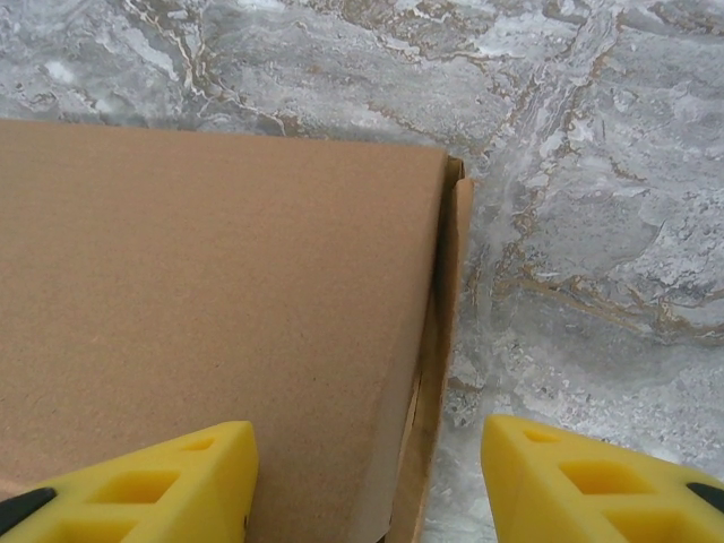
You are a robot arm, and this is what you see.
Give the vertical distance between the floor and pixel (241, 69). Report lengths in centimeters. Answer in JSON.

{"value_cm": 0}

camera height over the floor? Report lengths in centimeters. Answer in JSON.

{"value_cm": 22}

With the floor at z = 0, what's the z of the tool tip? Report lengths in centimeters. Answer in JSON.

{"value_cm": 12}

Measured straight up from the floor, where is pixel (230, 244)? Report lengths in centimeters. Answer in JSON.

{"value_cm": 9}

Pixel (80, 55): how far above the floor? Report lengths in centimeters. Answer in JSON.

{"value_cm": 0}

